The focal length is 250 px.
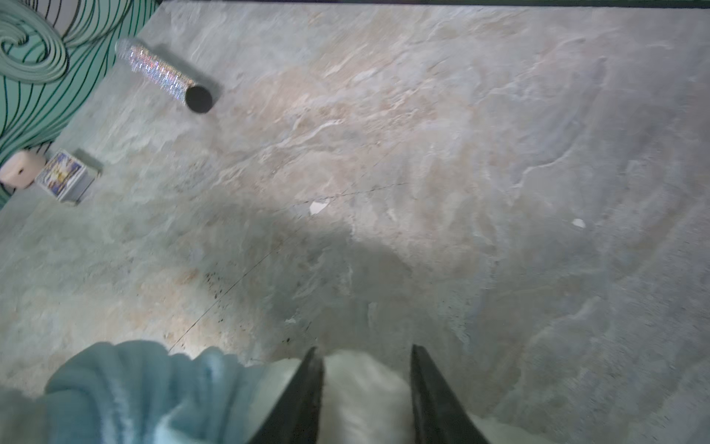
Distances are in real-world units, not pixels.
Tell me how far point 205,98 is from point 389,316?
1.260 ft

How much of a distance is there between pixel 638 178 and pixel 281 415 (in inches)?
12.17

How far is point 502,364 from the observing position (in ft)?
0.636

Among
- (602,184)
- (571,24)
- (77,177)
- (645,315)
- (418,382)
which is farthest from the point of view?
(77,177)

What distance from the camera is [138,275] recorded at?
0.304m

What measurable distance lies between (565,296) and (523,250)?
4.3 centimetres

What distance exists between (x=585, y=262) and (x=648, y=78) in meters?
0.192

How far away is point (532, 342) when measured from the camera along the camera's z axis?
0.194 meters

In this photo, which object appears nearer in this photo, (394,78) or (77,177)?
(394,78)

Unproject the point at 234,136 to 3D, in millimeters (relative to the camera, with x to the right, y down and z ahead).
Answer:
(-182, -106, 347)

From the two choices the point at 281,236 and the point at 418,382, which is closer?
the point at 418,382

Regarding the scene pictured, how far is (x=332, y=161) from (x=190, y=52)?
1.247 feet

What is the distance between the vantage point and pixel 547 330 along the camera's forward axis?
195 millimetres

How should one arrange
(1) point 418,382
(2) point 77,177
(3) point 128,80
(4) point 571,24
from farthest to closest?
1. (3) point 128,80
2. (2) point 77,177
3. (4) point 571,24
4. (1) point 418,382

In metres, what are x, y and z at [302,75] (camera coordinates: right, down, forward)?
(-0.090, -0.192, 0.358)

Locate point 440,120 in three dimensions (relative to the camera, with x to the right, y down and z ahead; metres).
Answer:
(0.085, -0.102, 0.280)

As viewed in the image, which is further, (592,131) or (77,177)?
(77,177)

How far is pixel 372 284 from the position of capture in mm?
236

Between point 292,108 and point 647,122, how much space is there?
37.9 centimetres

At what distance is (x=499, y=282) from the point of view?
0.213 meters

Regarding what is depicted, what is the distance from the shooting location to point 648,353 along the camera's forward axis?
0.580 feet

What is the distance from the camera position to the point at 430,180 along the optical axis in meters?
0.259

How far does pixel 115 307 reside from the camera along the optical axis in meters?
0.296
